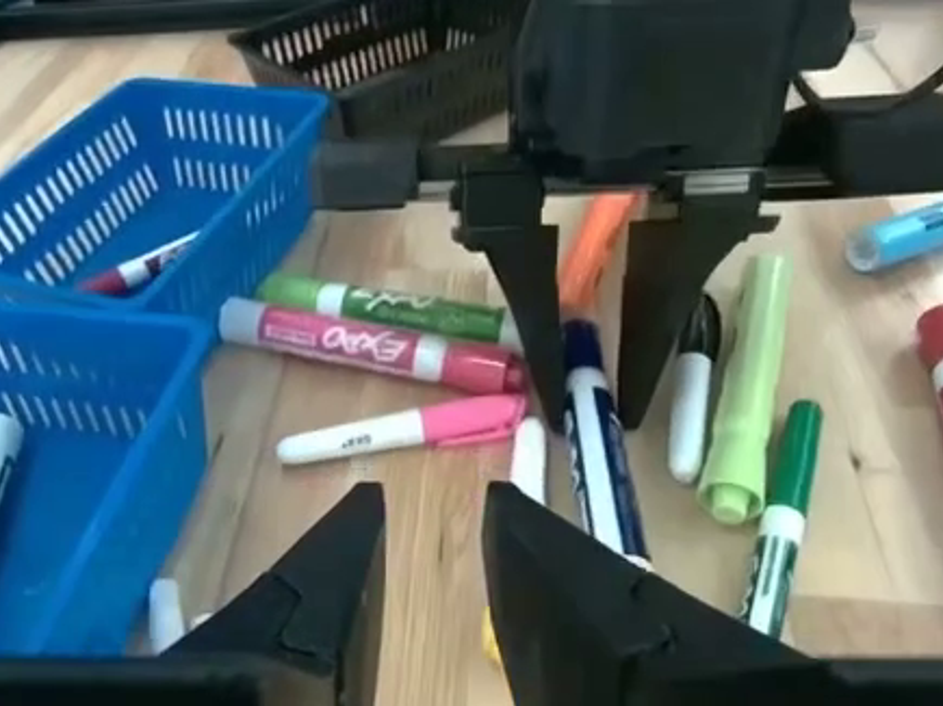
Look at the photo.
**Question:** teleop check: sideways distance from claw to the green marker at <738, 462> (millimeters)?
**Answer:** right 100 mm

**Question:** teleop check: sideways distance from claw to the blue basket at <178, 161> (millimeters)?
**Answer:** left 112 mm

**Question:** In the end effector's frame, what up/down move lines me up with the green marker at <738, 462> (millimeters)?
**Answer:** down 35 mm

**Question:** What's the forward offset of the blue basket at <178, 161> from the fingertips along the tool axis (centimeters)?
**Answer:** 28.6 cm

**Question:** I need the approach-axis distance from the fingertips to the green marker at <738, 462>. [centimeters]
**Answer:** 9.5 cm

